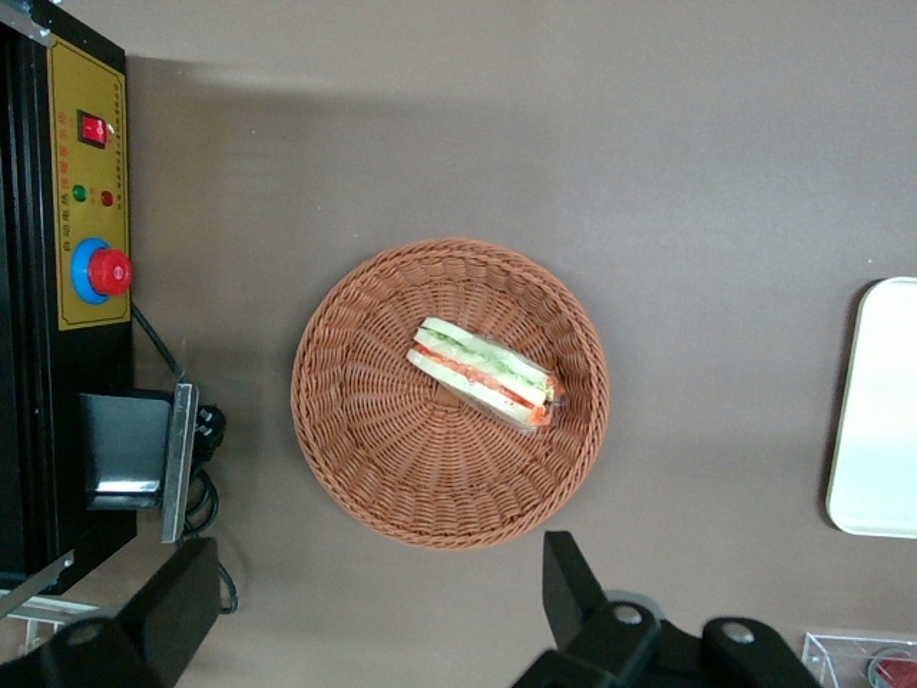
If the column index for the red button located at (x=108, y=199) were accidentally copied from the sandwich, would it be too small or too large, with columns numbered left to right?
Too large
If a laser pointer held at the sandwich put its dot on the red button located at (x=108, y=199), in which direction across the image was it shining, left or right?
Left
Which one could be packed into the other's tight-fitting case, the sandwich or the round reddish-brown basket located at (x=373, y=459)?
The sandwich
